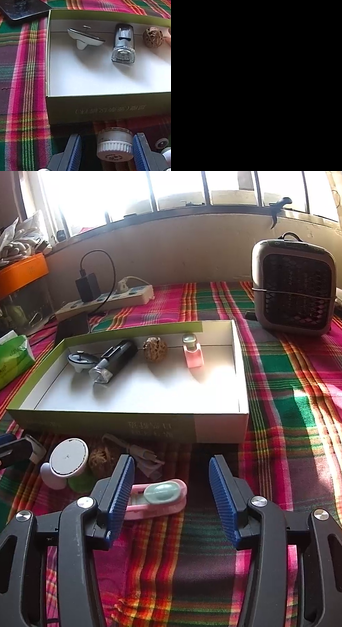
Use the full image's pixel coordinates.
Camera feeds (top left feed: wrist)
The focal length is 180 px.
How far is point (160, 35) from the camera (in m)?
0.231
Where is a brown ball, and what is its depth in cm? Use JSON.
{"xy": [152, 37], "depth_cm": 23.3}
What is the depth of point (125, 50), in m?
0.198
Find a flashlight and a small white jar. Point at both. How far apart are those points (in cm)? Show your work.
Flashlight: pixel (123, 43), depth ~ 20.4 cm
Small white jar: pixel (115, 147), depth ~ 11.6 cm
Difference across the image ~ 9.5 cm
Depth difference = 20.4 - 11.6 = 8.8 cm
Distance = sqrt(difference across the image**2 + depth difference**2) = sqrt(9.5**2 + 8.8**2) = 12.9 cm
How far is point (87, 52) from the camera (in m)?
0.213
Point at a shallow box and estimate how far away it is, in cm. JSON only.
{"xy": [136, 111], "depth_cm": 15.3}
